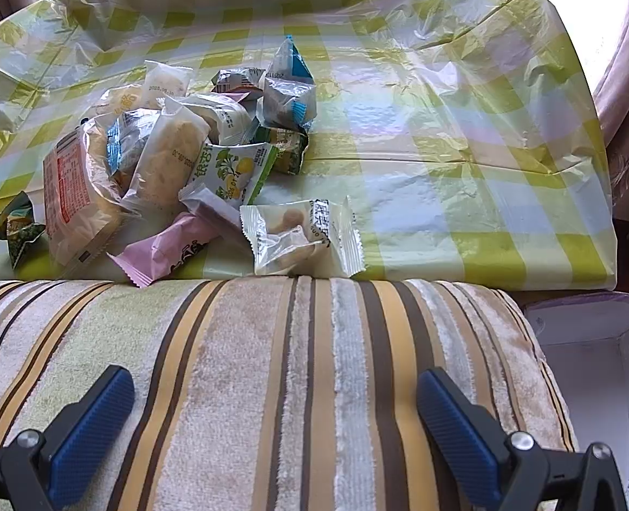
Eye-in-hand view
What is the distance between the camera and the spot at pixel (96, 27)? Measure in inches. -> 16.3 in
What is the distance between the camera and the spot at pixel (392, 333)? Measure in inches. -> 5.0 in
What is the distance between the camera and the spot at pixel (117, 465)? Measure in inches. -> 2.8 in
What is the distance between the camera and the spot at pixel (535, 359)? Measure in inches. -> 5.2 in
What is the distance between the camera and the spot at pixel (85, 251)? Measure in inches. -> 7.2 in
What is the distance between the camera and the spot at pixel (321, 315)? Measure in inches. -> 5.2 in
